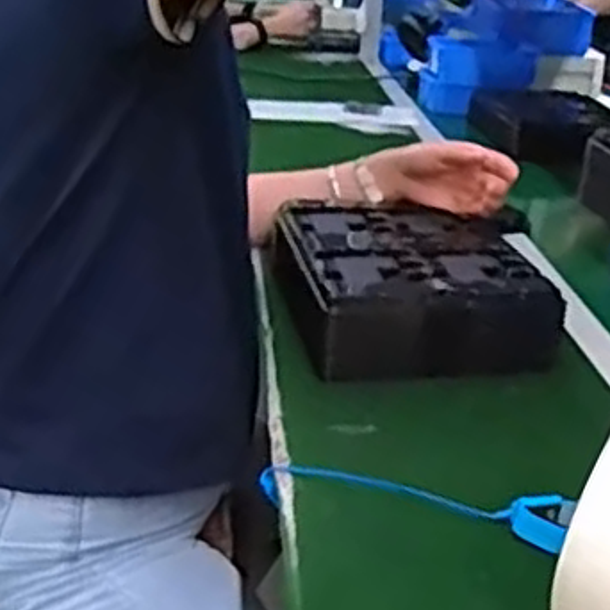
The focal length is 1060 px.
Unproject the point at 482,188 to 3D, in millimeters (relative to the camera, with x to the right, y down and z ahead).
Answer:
(189, -124, 1113)

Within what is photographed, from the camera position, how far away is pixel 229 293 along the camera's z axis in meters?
0.95

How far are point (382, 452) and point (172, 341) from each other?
216 millimetres

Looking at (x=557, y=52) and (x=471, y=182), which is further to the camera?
(x=557, y=52)

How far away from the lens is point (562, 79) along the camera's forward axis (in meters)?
2.23

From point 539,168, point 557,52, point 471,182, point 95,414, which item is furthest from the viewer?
point 557,52

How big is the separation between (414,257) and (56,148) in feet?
1.11

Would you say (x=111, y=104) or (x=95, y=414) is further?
(x=95, y=414)

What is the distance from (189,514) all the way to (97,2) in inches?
17.99

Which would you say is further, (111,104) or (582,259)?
(582,259)

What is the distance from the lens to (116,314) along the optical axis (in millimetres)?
895

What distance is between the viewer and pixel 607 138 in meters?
1.23

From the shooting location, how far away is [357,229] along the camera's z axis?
107.4 cm

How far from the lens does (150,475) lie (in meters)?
0.95

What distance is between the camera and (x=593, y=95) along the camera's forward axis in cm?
228.3

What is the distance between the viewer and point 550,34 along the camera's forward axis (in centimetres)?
216.4

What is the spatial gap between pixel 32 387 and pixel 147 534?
0.555 feet

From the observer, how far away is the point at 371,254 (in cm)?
100.4

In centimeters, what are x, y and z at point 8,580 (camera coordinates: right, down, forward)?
(-25.9, 24.3, 95.5)

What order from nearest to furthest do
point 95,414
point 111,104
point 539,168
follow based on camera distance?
point 111,104 < point 95,414 < point 539,168

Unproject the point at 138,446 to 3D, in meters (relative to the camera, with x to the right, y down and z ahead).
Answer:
(-0.144, 0.125, 0.942)

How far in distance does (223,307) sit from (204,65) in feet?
0.70

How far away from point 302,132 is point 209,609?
50.89 inches
